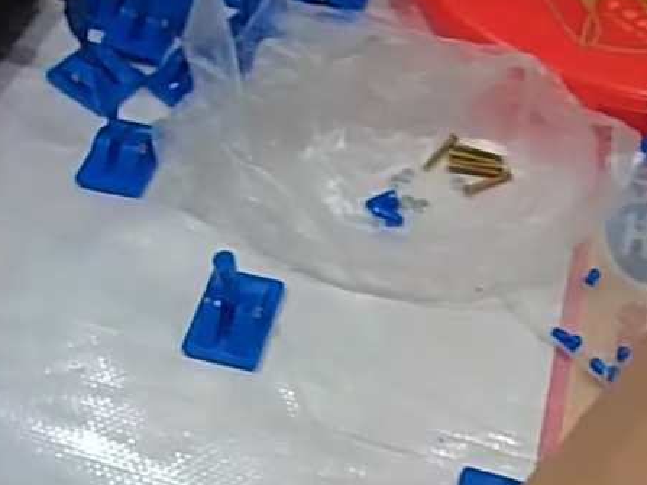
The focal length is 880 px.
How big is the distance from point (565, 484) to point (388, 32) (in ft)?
0.986

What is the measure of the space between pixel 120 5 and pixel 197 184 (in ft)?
0.472

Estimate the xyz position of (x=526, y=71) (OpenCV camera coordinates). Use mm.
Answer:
(99, -83, 420)

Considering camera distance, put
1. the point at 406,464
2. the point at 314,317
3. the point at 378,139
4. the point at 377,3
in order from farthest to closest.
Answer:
the point at 377,3, the point at 378,139, the point at 314,317, the point at 406,464

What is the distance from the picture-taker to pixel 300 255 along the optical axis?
40.3 cm

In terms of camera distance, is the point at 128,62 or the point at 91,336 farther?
the point at 128,62

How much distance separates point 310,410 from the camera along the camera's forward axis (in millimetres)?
375

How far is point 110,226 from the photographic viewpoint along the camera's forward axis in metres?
0.437

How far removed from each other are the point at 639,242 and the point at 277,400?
185mm

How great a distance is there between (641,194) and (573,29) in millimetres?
115

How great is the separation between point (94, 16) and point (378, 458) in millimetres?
294

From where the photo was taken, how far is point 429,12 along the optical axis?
49.6 centimetres

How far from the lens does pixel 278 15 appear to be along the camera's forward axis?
0.458 meters

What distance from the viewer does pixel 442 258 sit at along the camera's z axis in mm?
408

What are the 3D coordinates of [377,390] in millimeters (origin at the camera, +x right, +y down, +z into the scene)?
(24, 62, 377)

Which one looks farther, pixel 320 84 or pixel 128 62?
pixel 128 62

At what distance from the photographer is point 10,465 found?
36.9cm

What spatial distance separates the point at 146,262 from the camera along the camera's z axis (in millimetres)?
424

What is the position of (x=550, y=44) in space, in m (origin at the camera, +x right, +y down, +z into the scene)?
(0.127, -0.110, 0.477)

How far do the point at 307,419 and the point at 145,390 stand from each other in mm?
71

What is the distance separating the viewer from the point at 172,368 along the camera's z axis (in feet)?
1.279

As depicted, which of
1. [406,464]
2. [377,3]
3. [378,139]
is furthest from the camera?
[377,3]

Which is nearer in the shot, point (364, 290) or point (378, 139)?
point (364, 290)
